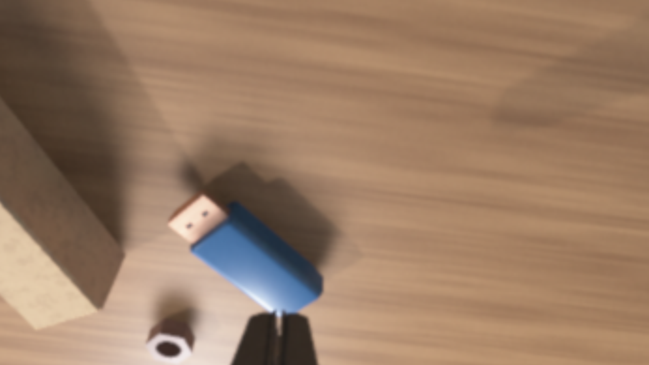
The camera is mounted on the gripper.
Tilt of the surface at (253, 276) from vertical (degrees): 90°
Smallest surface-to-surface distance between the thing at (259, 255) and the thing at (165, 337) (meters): 0.030 m
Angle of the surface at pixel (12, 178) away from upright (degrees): 0°
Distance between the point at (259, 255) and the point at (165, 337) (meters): 0.049 m
